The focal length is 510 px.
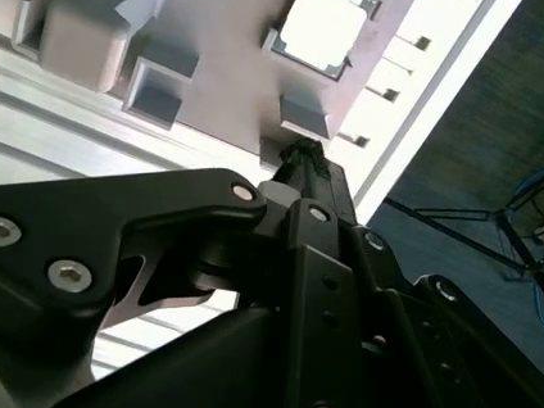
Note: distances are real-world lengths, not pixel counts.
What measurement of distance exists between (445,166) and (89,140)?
1.13 meters

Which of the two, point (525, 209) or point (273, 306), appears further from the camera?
point (525, 209)

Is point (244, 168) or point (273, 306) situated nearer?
point (273, 306)

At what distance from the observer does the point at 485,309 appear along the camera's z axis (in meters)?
1.59

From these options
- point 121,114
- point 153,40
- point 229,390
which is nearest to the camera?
point 229,390

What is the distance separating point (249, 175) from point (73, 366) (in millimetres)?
318

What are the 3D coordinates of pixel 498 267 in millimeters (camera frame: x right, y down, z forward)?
(674, 189, 1497)

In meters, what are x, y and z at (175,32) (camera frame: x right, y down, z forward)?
(-0.062, -0.109, 0.326)

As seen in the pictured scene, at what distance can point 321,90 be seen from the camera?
347mm

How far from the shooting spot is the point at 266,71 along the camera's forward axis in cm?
34.0

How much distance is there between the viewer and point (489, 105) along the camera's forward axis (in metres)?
1.24

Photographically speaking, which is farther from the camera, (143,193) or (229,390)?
(143,193)

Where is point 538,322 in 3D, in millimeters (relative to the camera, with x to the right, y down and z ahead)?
(860, 384, 1616)

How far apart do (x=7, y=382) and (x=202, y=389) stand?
2.6 centimetres

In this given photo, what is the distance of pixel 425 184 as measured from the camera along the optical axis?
1.36 meters

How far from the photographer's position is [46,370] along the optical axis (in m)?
0.07

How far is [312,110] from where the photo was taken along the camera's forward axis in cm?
35.3

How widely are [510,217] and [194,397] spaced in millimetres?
1350

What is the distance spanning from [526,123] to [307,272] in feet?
4.44

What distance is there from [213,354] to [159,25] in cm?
28.8

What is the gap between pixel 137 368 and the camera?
0.232ft

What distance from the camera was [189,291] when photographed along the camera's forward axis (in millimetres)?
112

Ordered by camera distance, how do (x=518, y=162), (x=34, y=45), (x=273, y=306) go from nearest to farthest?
(x=273, y=306) → (x=34, y=45) → (x=518, y=162)
